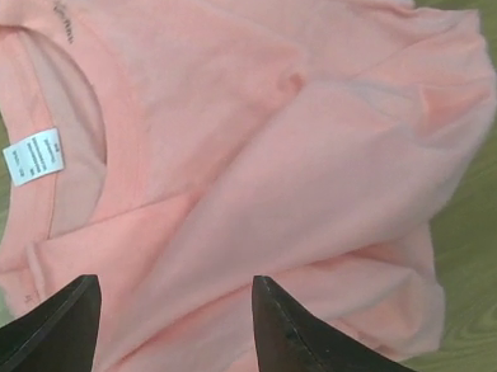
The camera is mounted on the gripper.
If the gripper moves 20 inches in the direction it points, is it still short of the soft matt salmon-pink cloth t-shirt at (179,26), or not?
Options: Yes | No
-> No
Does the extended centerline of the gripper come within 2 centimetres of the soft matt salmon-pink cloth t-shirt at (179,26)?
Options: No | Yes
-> No
